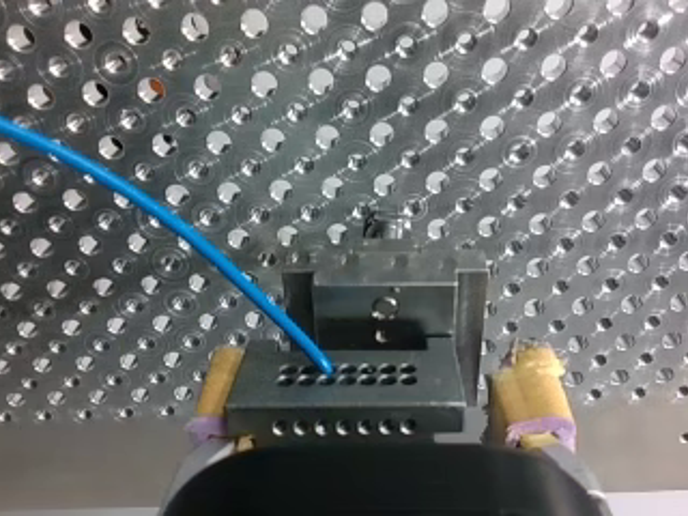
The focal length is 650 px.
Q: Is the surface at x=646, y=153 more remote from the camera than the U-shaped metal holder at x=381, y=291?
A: yes
